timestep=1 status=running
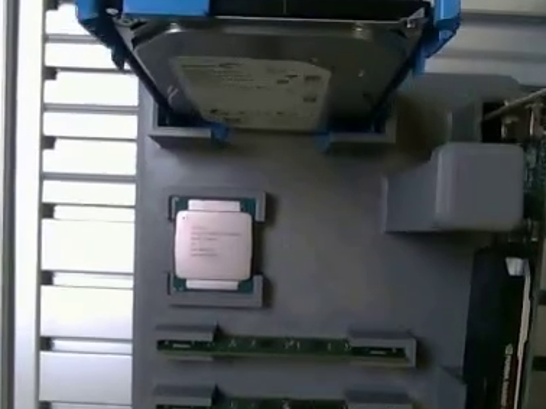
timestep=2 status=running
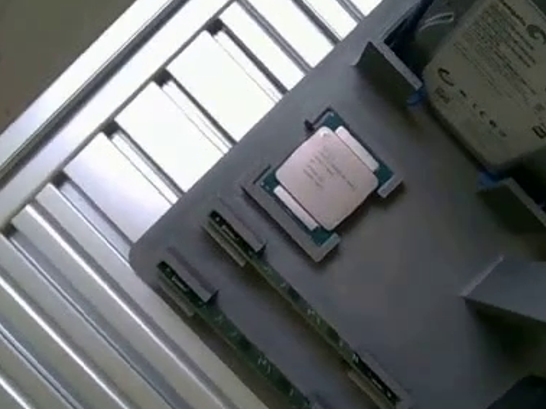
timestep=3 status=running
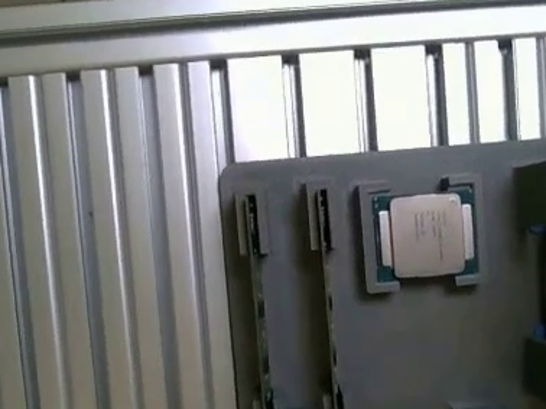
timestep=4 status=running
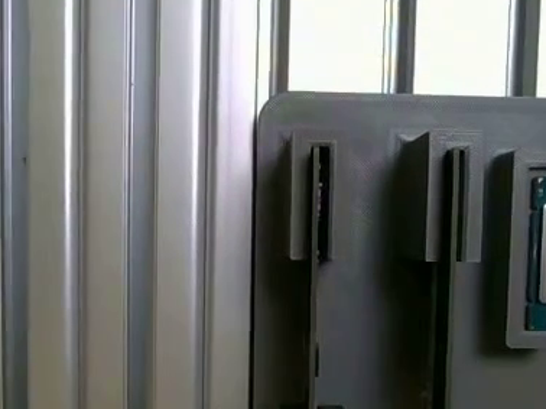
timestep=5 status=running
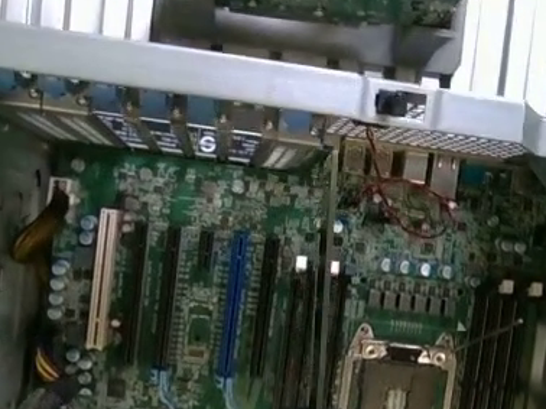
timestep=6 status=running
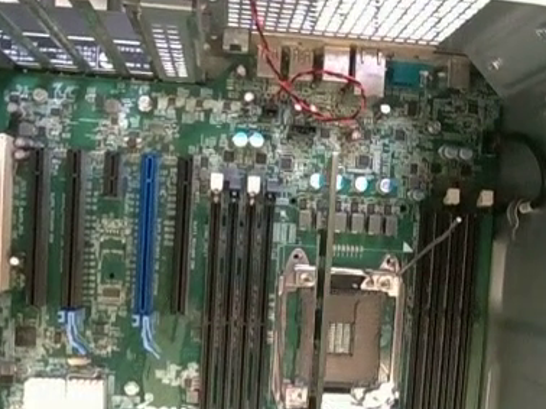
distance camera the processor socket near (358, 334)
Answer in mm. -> 343 millimetres
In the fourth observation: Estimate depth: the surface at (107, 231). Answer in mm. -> 180 millimetres
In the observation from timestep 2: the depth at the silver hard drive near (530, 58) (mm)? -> 208 millimetres
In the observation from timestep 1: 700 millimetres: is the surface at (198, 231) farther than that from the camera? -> no
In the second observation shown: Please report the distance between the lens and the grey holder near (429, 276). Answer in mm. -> 305 millimetres
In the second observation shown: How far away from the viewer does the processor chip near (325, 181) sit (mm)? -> 294 millimetres
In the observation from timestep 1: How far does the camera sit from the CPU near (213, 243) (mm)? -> 313 millimetres
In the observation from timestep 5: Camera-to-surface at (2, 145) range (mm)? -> 285 millimetres
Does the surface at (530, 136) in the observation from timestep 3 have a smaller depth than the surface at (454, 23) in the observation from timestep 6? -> no
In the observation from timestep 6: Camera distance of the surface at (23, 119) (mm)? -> 330 millimetres
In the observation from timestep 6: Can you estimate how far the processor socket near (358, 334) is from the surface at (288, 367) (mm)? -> 48 millimetres
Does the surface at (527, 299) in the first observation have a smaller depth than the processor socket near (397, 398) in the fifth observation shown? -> yes
